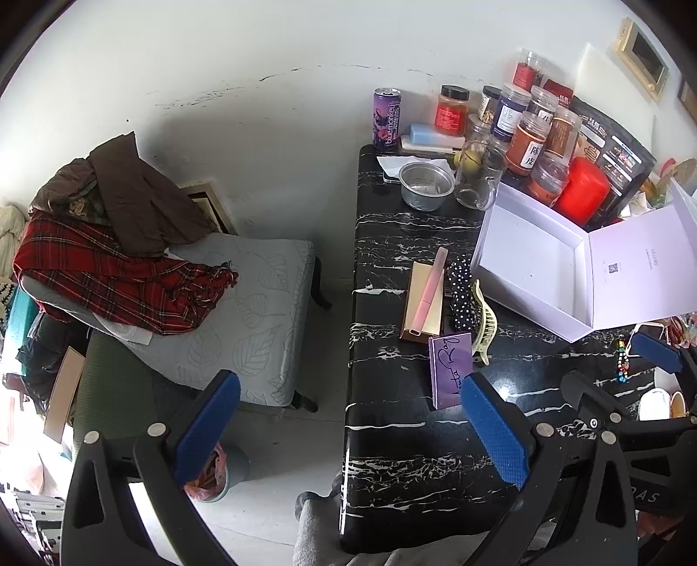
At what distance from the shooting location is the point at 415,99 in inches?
17.72

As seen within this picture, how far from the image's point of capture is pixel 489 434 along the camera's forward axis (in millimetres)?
80

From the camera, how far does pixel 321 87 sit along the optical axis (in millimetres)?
442

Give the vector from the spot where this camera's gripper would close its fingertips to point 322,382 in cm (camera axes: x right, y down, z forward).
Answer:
(-10.1, 32.4, 91.6)

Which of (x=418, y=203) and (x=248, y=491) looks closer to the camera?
(x=418, y=203)

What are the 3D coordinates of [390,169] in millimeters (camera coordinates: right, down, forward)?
(86, -248, 485)

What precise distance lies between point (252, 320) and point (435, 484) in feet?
1.865

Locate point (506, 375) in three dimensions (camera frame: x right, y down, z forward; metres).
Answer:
(0.220, 0.113, 0.311)

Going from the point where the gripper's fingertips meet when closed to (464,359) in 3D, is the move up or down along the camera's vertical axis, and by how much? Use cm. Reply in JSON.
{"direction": "down", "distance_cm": 4.3}

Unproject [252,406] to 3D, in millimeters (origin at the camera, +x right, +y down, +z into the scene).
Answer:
(-394, 466, 995)

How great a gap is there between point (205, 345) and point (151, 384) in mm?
330

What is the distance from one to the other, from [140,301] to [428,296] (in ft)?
2.110

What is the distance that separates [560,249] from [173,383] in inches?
46.39

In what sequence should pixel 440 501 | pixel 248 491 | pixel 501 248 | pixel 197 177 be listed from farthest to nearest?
pixel 248 491, pixel 197 177, pixel 501 248, pixel 440 501

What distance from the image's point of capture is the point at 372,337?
0.348 metres

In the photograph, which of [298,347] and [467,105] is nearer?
[467,105]

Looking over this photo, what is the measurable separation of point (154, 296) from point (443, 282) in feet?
2.194

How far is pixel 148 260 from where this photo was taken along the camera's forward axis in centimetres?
54.5

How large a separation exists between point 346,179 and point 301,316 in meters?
0.386

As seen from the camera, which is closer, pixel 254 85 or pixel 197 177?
pixel 254 85

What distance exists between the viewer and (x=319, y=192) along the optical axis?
716mm

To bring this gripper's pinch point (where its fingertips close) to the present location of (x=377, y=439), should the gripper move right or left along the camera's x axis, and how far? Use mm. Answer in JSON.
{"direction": "right", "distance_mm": 37}

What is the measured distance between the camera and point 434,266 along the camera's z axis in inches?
13.29

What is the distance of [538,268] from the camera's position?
38.3 centimetres

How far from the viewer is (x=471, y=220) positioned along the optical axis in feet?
1.437

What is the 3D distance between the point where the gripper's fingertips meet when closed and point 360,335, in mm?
221

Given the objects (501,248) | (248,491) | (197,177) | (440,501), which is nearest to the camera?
(440,501)
